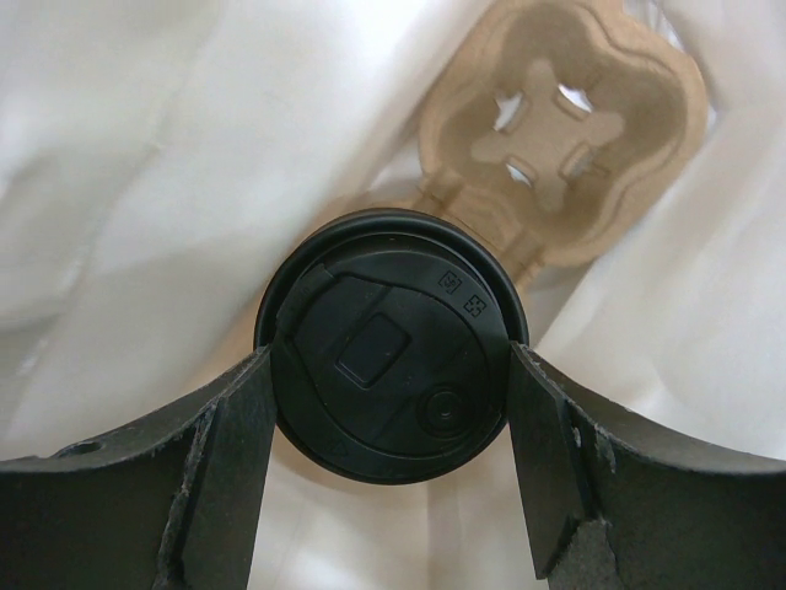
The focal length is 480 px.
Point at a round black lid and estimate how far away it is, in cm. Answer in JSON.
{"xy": [391, 318], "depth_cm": 13.9}
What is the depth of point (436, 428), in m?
0.147
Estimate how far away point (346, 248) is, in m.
0.139
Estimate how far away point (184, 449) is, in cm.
8.0
